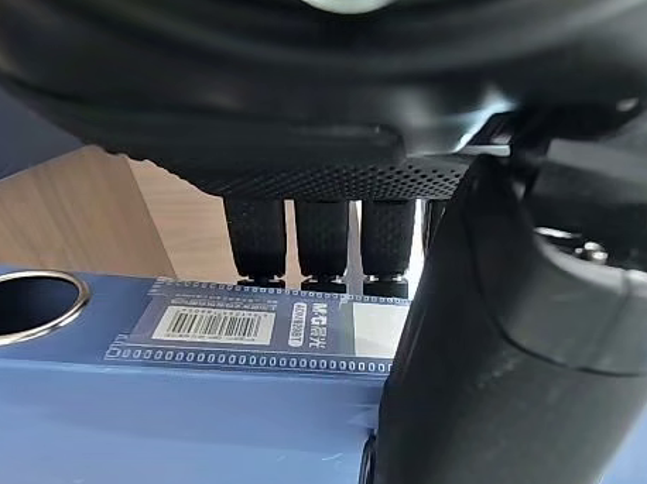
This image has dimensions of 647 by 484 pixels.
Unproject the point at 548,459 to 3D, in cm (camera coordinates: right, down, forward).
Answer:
(3.8, 3.7, 6.6)

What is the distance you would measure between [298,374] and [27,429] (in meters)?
0.09

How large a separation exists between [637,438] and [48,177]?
569mm

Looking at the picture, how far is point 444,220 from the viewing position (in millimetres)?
72

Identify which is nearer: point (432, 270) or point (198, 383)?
point (432, 270)

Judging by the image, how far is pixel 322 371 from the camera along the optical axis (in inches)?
4.14

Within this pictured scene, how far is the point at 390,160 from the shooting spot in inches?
2.51

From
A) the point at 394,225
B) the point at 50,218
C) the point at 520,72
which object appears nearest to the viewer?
the point at 520,72

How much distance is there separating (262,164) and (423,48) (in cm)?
3.0

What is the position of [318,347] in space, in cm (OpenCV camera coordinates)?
(-0.1, 2.8, 11.0)

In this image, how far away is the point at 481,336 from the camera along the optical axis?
63 millimetres

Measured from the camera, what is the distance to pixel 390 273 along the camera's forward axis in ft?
0.47

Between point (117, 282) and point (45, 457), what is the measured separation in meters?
0.06

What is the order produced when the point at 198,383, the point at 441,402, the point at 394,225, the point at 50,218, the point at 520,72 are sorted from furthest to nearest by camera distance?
the point at 50,218 → the point at 394,225 → the point at 198,383 → the point at 441,402 → the point at 520,72

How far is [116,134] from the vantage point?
0.07 meters

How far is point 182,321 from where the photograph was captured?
12.1 centimetres

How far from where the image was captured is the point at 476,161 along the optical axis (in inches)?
2.60

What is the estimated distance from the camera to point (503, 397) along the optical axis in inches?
2.51

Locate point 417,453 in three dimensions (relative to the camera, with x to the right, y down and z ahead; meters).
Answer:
(0.018, 0.041, 0.078)

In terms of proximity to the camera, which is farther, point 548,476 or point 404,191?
point 404,191

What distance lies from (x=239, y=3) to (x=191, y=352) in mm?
88

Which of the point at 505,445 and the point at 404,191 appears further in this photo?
the point at 404,191
